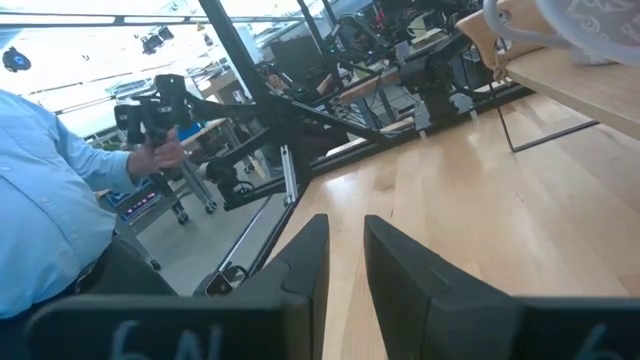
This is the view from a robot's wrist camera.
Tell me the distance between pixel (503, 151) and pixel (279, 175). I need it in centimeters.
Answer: 55.7 cm
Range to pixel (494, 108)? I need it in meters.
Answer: I'd say 0.653 m.
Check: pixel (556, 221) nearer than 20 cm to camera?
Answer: No.
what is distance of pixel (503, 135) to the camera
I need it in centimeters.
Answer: About 53.8 cm from the camera.
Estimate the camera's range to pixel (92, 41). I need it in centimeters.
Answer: 381.4 cm.
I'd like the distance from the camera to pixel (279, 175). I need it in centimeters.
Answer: Somewhere near 88.9 cm.
